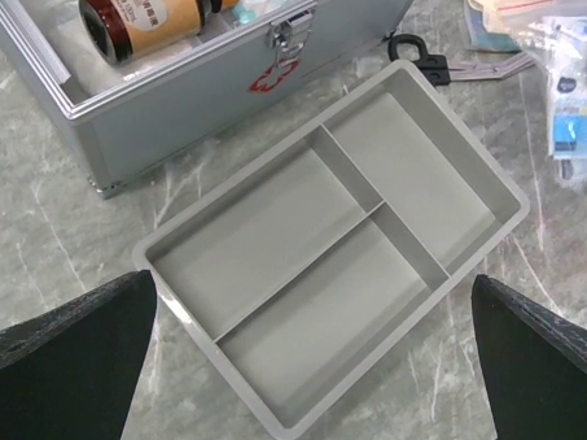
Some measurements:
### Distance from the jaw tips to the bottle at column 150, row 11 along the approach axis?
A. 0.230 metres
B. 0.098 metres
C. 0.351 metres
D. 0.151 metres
A

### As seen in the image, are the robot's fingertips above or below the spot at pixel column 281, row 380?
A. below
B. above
B

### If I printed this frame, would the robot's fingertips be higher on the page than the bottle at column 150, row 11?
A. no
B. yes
A

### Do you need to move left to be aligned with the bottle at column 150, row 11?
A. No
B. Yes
B

